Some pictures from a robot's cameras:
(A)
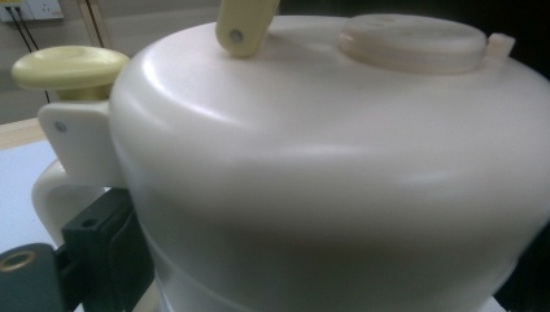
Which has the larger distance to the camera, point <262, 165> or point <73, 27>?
point <73, 27>
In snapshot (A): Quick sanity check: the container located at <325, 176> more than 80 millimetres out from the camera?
no
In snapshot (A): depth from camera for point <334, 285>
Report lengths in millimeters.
41 millimetres
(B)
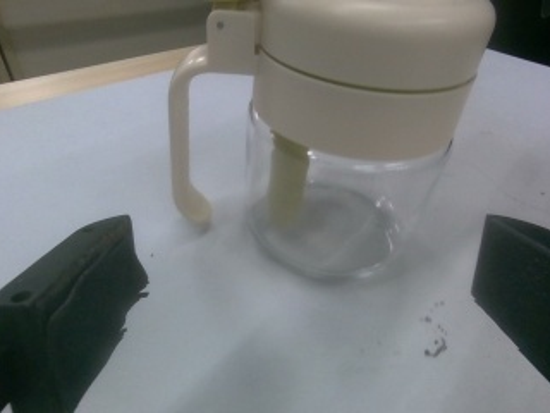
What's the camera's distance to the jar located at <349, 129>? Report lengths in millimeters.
122 millimetres
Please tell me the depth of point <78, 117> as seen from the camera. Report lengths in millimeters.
266 millimetres
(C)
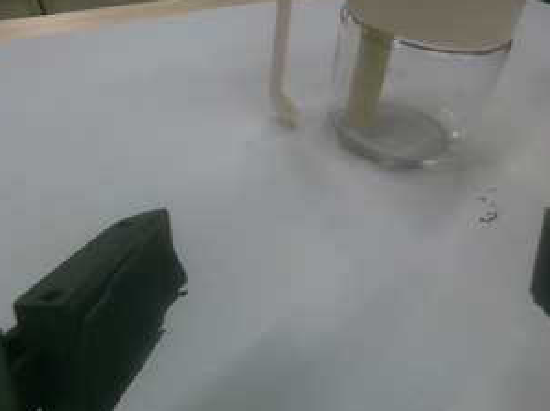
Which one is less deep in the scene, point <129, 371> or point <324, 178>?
point <129, 371>
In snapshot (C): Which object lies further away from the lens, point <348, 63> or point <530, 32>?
point <530, 32>
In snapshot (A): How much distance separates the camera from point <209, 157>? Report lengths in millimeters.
39 millimetres
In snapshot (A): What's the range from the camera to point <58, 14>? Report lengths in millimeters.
1013 millimetres
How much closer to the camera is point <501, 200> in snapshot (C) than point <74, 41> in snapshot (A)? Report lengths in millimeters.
886 millimetres
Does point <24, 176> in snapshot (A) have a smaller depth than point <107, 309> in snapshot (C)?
no
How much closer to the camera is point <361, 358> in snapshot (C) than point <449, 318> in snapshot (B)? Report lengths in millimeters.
28 millimetres
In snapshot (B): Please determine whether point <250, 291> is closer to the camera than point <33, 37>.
yes
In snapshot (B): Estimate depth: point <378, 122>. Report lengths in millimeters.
119 millimetres
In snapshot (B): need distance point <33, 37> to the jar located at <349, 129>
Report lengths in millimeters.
1443 millimetres
